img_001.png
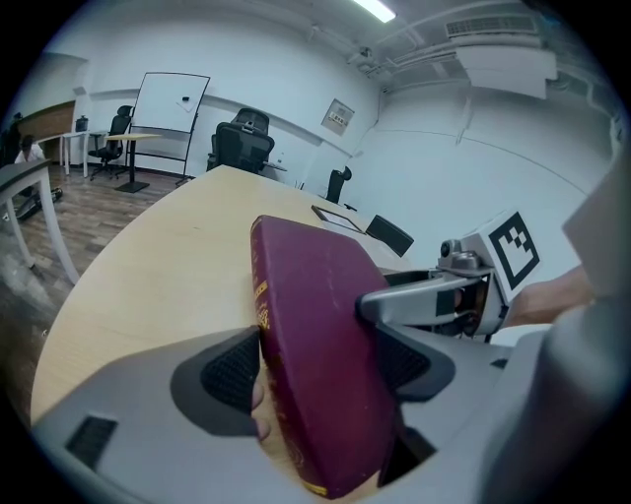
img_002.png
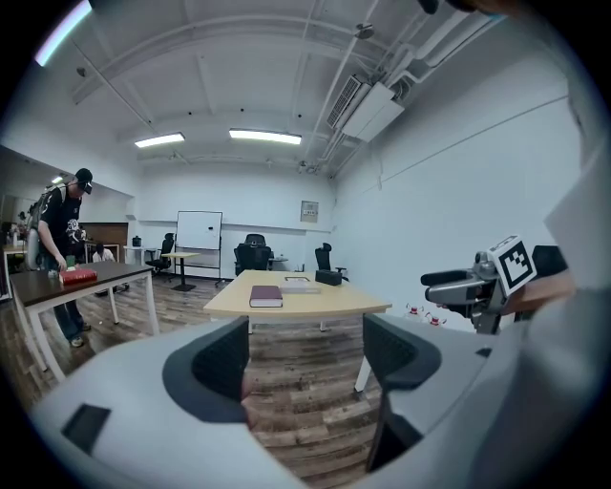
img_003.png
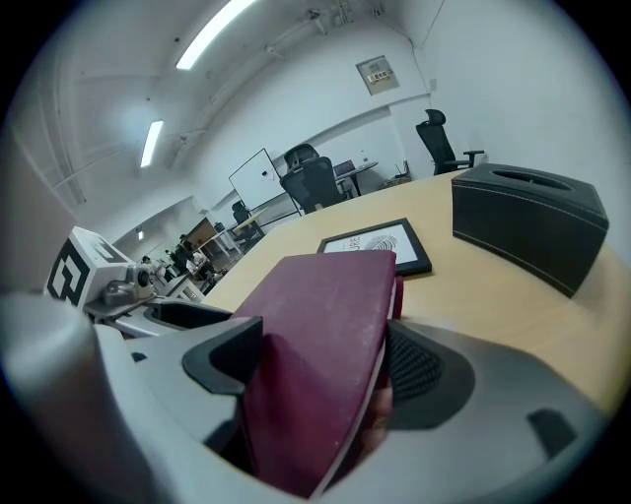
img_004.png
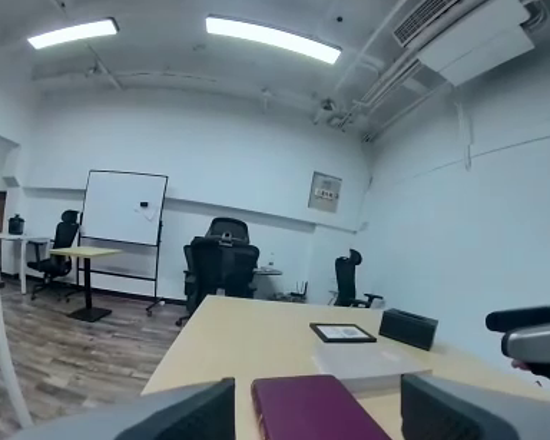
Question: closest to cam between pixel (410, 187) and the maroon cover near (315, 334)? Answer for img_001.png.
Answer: Going with the maroon cover near (315, 334).

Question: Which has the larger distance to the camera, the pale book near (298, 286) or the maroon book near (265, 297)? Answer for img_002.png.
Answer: The more distant is the pale book.

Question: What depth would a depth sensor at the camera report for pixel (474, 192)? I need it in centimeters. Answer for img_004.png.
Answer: It's about 137.6 centimetres away.

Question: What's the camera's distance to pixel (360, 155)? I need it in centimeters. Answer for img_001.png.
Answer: It's roughly 239.9 centimetres from the lens.

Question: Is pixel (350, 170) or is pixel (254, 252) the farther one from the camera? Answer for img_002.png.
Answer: Pixel (350, 170), I'd say.

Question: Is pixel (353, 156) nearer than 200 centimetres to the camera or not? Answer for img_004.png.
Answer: No

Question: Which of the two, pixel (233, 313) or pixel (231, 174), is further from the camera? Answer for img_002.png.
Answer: That's pixel (231, 174).

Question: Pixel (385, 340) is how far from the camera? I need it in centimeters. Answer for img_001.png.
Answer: Estimated at 7.1 centimetres.

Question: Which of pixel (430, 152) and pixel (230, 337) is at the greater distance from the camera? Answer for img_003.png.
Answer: That's pixel (430, 152).

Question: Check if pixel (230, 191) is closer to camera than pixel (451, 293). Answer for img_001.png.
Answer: No

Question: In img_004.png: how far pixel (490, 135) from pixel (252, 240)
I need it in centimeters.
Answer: approx 292.2 centimetres

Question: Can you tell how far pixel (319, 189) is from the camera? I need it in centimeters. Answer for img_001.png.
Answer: It's about 281.7 centimetres away.

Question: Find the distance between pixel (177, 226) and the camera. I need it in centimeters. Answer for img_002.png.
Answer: Close to 279.9 centimetres.

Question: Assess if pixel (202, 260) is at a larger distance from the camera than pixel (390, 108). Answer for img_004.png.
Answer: No

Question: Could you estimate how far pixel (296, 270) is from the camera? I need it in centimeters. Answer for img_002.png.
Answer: It's about 363.2 centimetres away.

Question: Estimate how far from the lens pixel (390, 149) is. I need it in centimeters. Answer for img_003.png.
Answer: Its depth is about 190.8 centimetres.

